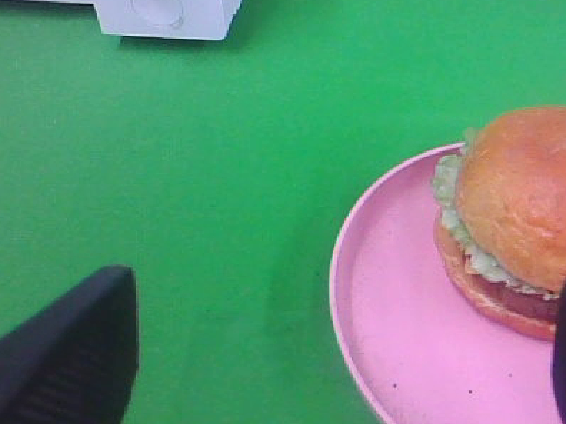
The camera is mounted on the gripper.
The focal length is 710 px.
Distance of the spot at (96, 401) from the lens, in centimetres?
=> The camera is 10.7 centimetres from the spot at (96, 401).
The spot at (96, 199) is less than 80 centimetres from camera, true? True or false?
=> true
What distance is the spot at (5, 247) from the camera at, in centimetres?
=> Depth: 44.2 centimetres.
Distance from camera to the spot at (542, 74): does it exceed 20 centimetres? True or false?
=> true
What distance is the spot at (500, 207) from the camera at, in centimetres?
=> Around 33.8 centimetres.
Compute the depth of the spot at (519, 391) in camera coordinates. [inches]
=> Approximately 14.4 inches.
